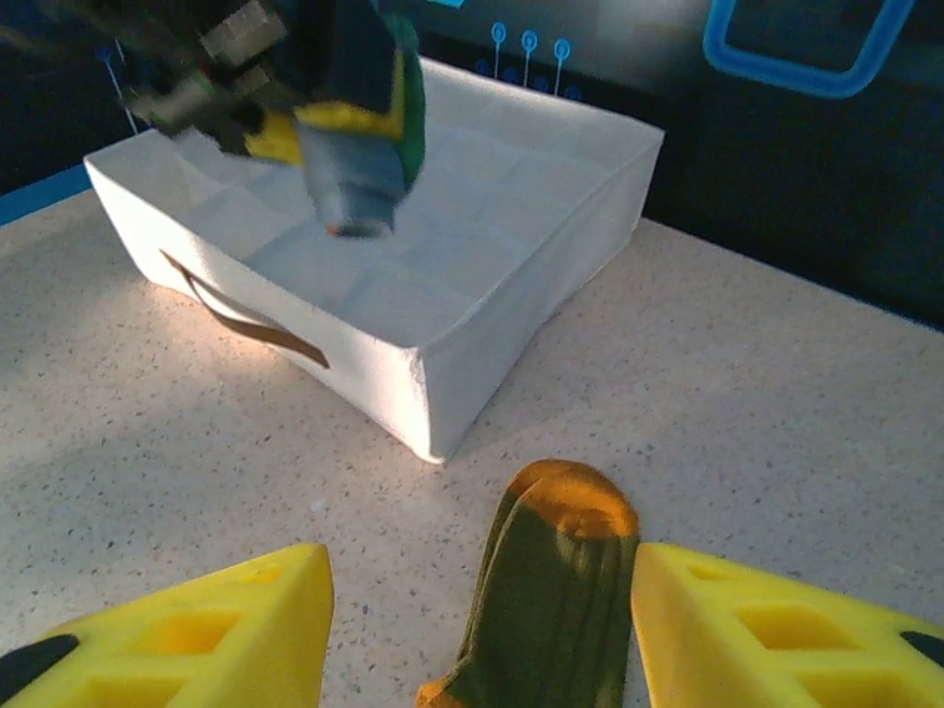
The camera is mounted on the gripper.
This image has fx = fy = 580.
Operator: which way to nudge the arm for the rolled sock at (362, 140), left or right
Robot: Left, no doubt.
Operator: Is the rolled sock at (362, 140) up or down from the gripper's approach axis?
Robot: Move the gripper up.
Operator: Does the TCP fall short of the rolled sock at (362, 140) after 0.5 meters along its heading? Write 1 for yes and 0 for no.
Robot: 0
